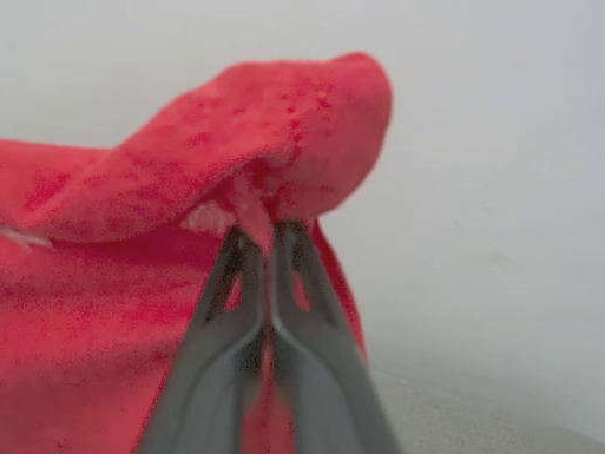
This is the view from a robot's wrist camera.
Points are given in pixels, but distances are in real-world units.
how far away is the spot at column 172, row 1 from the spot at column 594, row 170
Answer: Approximately 0.430 m.
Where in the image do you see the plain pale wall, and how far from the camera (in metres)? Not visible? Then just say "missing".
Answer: column 567, row 21, 0.481 m
